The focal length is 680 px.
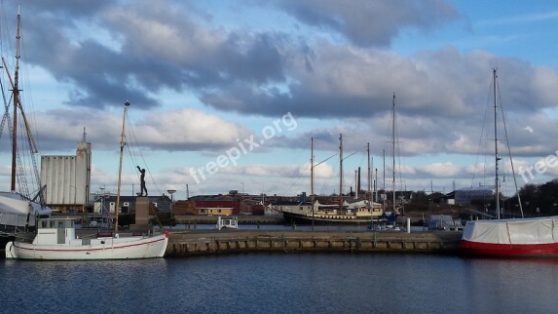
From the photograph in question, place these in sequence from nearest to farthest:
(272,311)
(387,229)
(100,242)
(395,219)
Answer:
(272,311)
(100,242)
(387,229)
(395,219)

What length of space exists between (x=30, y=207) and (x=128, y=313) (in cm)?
3383

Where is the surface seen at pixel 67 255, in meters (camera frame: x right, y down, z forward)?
(-14.67, 6.86, 46.76)

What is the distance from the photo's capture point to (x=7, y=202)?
2204 inches

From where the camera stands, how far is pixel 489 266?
4693cm

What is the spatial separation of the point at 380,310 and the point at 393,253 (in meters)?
26.2

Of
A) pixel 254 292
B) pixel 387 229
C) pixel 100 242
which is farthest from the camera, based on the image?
pixel 387 229

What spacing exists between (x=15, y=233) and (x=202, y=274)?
66.9 ft

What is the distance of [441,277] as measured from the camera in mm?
41394

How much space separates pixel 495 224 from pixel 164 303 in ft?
98.3

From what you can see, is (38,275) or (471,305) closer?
(471,305)

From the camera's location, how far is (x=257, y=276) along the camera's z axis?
4113 cm

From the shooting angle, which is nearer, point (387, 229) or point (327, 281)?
point (327, 281)

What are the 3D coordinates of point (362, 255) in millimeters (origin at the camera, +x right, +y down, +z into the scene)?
(6716, 7937, 54397)

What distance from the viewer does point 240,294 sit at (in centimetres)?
3379

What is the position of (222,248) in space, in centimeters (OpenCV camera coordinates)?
(-461, 743, 5512)

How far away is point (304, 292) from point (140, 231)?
1000 inches

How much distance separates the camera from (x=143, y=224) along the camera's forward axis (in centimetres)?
6056

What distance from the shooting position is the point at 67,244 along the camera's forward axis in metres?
46.9

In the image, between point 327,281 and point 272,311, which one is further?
point 327,281

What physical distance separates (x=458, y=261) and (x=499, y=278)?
9157mm

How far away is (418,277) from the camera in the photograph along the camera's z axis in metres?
41.6

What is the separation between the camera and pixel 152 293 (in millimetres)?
34096
